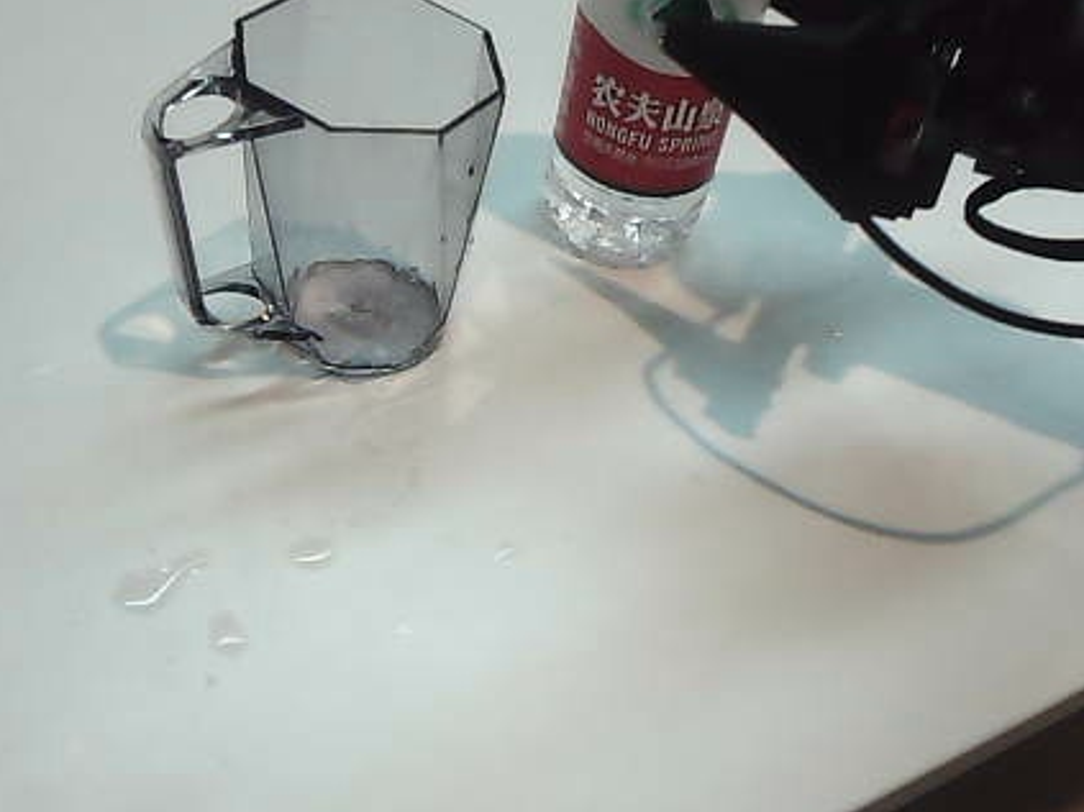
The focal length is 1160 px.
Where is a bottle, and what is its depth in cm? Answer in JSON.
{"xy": [639, 106], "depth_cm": 41.0}
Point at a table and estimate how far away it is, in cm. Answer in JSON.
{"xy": [465, 698], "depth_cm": 33.1}
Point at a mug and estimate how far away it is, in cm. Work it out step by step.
Pixel: (362, 160)
Edge pixels: (144, 121), (476, 208)
Apparent size = sqrt((476 - 144)^2 + (208 - 121)^2) = 343 px
Physical size ≈ 10.0 cm
Depth = focal length * physical size / apparent size = 1160 * 10.0 / 343 = 33.8 cm
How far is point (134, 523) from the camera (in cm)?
35.1
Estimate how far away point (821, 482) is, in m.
0.405
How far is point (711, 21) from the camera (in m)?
0.369
